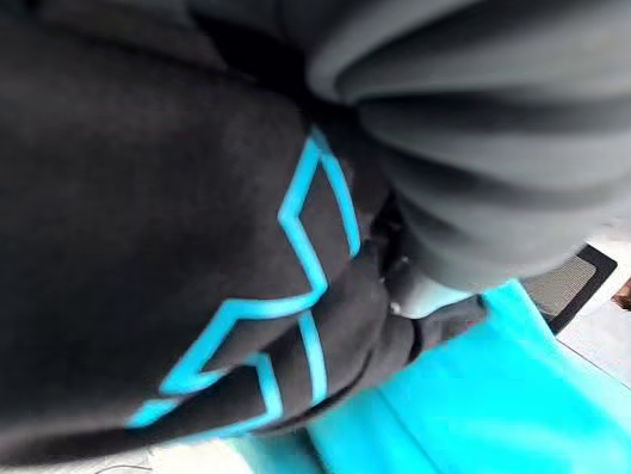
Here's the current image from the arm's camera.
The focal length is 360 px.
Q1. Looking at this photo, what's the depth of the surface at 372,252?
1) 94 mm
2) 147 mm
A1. 1

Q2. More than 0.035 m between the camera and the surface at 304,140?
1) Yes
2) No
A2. 1

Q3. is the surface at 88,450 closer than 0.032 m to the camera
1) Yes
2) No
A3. 2

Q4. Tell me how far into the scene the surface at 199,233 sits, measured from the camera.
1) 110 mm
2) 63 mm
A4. 2

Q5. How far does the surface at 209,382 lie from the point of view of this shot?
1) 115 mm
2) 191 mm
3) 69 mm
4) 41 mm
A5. 3

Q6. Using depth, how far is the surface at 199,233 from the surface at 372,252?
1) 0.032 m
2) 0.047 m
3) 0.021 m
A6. 2

